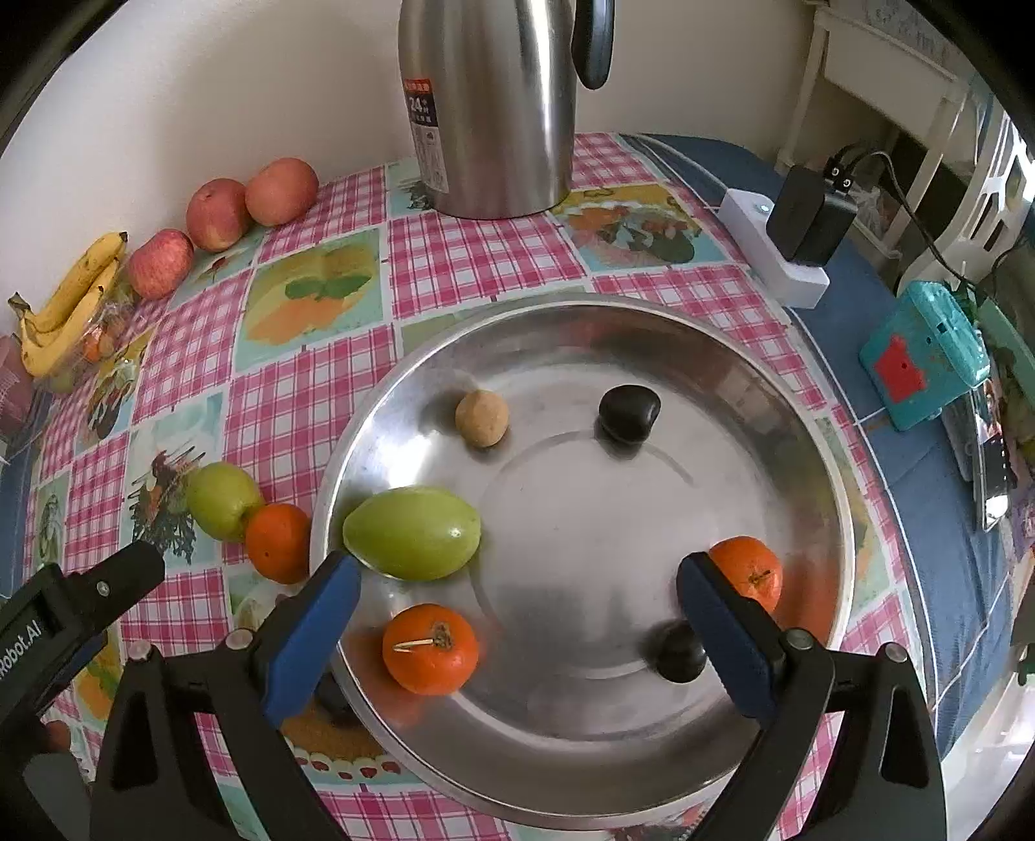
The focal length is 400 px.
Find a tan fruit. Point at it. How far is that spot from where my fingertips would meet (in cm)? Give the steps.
Where the fingertips would meet: at (519, 554), depth ≈ 12.9 cm
Tan fruit: at (481, 418), depth ≈ 17.5 cm
Forward = object depth − fingertip depth = 17.5 − 12.9 = 4.6 cm
Right of the fingertips ≈ -1.6 cm
Down from the fingertips ≈ -4.9 cm
Straight-line distance = √(forward² + right² + down²) = √(4.6² + (-1.6)² + (-4.9)²) = 6.9 cm
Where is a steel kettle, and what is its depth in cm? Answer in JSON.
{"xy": [491, 104], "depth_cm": 18.5}
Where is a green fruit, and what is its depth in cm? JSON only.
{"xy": [414, 534], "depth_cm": 14.0}
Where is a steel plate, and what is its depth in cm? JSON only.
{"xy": [581, 310], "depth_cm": 18.6}
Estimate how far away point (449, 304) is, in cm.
22.9
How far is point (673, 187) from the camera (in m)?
0.286
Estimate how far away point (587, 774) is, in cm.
11.8
